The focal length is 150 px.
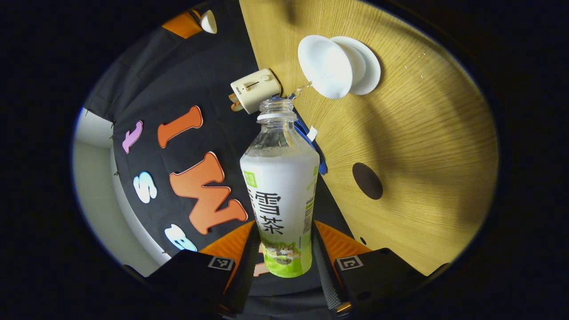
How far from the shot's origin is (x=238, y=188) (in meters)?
0.544

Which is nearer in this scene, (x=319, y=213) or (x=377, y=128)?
(x=377, y=128)

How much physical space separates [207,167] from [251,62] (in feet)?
1.912

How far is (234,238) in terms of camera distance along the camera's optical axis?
0.325 ft

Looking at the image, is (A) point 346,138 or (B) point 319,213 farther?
(B) point 319,213

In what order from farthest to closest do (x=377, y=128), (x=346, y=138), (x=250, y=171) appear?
(x=346, y=138) > (x=377, y=128) > (x=250, y=171)

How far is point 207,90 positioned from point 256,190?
0.647 metres

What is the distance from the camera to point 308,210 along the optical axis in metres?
0.098

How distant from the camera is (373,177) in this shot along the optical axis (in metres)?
0.219

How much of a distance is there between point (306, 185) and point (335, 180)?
370 millimetres

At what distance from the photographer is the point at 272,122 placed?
9.2cm

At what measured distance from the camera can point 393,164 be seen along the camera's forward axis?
152mm

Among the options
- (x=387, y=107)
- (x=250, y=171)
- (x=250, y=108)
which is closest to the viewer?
(x=250, y=171)

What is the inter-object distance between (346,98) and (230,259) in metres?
0.246

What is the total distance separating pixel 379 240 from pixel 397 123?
0.383m

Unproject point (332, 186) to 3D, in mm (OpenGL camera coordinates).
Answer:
(177, -98, -483)

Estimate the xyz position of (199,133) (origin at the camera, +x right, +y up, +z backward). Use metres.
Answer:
(-0.384, 0.152, -0.555)

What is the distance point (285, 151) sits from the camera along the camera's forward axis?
84mm

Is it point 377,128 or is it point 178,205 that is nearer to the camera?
point 377,128

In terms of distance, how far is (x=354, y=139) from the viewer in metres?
0.221

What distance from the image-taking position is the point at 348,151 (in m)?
0.263

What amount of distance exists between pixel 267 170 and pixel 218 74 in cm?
66.5

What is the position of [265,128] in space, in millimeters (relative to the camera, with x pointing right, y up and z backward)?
(-13, 27, -94)
